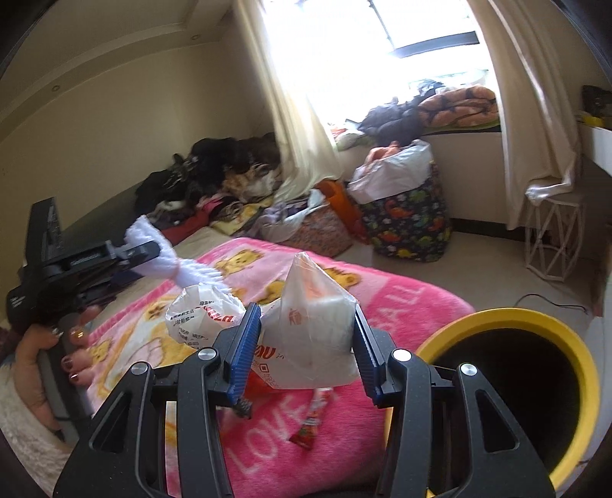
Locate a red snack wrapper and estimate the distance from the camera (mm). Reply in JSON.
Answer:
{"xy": [306, 429], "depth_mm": 200}

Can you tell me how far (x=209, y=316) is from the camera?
0.528 feet

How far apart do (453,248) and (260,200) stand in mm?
1447

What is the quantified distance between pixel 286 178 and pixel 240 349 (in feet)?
6.133

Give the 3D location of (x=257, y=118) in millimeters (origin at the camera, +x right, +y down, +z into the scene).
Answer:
(-492, -1413, 2171)

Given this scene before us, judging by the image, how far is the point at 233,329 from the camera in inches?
3.66

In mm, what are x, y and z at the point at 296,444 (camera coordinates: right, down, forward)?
(-9, 209, 192)

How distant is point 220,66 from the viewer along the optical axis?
2055 mm

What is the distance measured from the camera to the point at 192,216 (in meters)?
1.643

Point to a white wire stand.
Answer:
(551, 241)

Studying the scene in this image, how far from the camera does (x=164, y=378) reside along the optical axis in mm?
63

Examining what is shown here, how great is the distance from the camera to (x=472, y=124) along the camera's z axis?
0.901 metres

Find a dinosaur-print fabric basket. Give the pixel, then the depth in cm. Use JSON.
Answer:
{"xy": [409, 215], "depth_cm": 107.8}

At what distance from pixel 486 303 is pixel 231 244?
1138mm

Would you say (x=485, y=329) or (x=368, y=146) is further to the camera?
(x=368, y=146)

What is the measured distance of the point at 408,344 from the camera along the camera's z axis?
0.925 ft

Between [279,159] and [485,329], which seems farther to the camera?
[279,159]

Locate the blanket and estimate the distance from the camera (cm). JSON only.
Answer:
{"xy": [402, 307], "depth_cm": 34.4}

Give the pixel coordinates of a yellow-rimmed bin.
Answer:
(513, 387)

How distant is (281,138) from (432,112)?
1245 millimetres

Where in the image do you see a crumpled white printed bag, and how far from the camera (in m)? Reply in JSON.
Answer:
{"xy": [199, 314], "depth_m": 0.163}

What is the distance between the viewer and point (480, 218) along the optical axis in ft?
3.727

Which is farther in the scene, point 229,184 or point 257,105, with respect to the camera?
point 257,105
